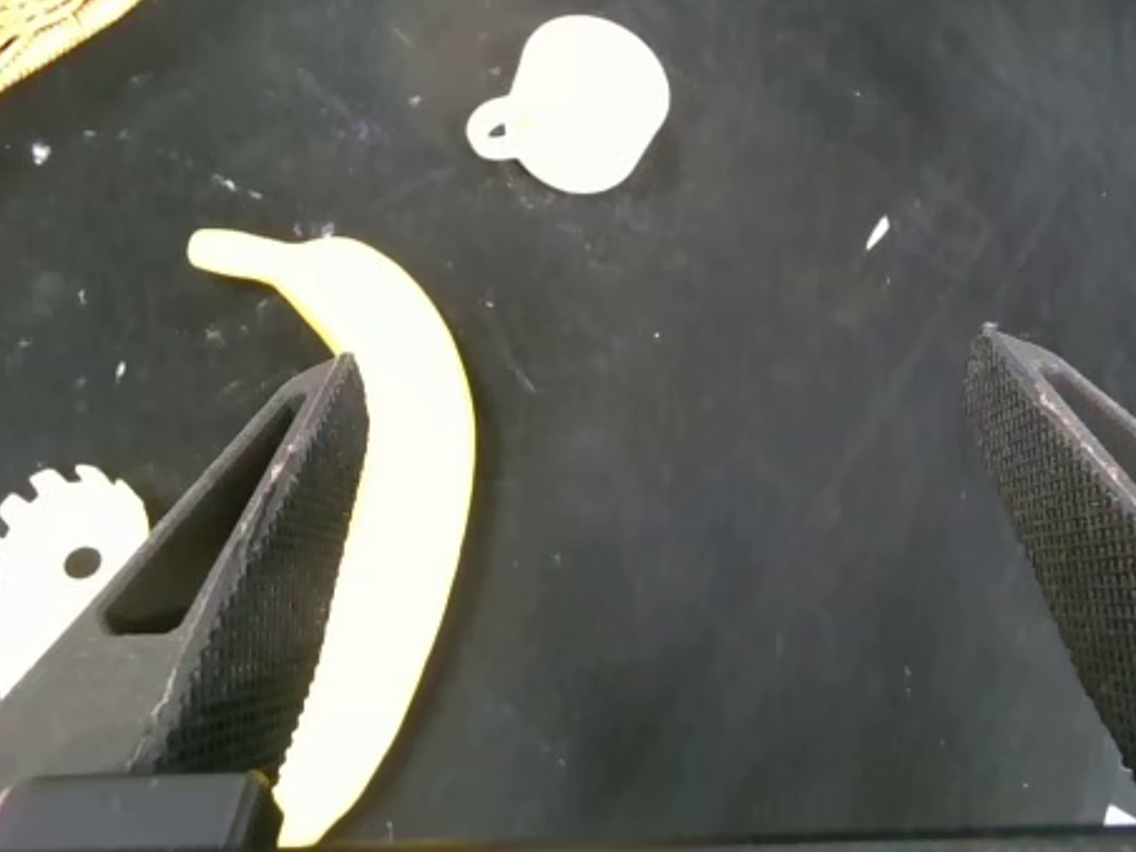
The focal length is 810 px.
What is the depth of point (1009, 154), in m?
0.403
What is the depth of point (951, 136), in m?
0.395
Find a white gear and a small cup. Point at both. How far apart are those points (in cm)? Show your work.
White gear: pixel (51, 551), depth ≈ 22.3 cm
Small cup: pixel (576, 101), depth ≈ 28.6 cm
Offset in the image plane ≈ 20.6 cm
Depth offset = 28.6 - 22.3 = 6.3 cm
Total distance = √(offset in the image plane² + depth offset²) = √(20.6² + 6.3²) = 21.5 cm
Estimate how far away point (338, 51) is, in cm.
30.5
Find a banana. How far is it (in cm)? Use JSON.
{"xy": [403, 501], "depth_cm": 23.3}
